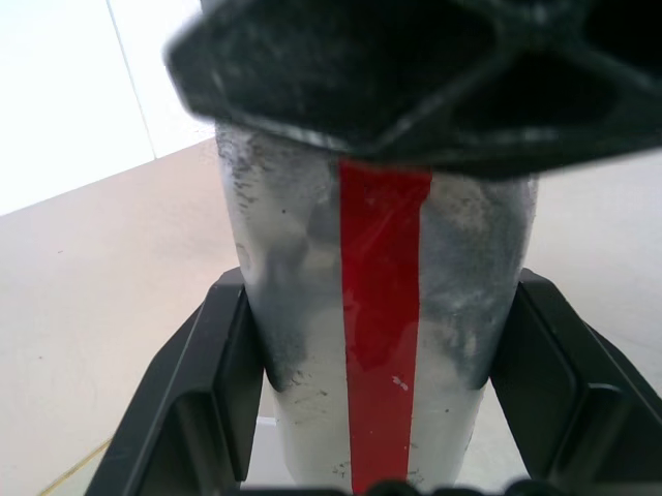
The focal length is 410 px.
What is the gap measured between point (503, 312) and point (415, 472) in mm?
43

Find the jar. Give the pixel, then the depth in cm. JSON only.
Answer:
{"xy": [377, 342], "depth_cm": 6.7}

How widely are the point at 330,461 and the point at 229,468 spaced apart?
27mm

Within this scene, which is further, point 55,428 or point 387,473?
point 55,428

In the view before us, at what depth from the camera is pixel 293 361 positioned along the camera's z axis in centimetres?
7.3

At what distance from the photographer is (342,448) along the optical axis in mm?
83

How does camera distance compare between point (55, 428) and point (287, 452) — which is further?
point (55, 428)

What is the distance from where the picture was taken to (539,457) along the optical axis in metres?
0.069

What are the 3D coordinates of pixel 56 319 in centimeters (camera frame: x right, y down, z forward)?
(-21.6, 5.6, 31.7)

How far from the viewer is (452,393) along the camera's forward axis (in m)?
0.076

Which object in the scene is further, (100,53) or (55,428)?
(100,53)

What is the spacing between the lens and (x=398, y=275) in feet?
0.197

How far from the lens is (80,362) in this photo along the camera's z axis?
0.278 meters

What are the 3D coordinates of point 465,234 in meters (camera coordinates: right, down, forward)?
(0.019, -0.002, 0.058)

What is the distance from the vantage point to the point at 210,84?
0.183 feet

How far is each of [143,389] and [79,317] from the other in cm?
31.0

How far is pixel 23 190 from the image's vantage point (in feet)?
1.709

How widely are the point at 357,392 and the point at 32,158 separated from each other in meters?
0.607
